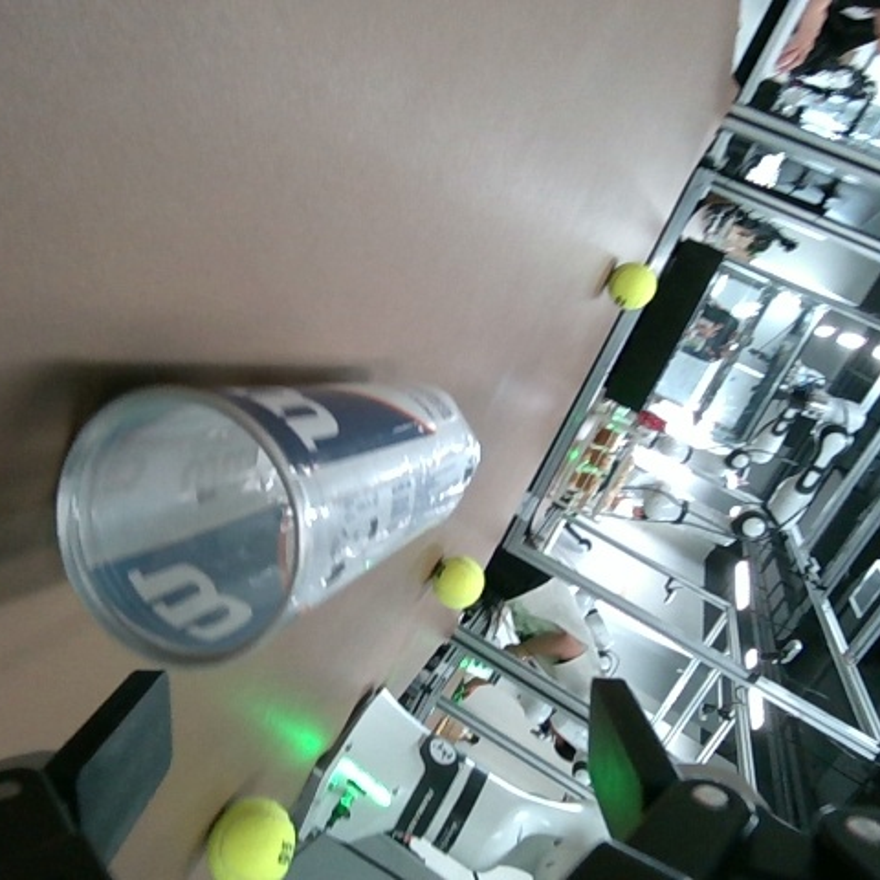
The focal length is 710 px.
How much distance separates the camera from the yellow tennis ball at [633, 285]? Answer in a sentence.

The z-distance from the camera to the yellow tennis ball at [633, 285] is 1011 millimetres.

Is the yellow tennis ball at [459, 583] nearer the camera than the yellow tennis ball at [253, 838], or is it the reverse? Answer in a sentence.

Comparing the yellow tennis ball at [459, 583] with the yellow tennis ball at [253, 838], the nearer to the camera is the yellow tennis ball at [253, 838].

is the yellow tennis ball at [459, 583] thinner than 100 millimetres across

yes

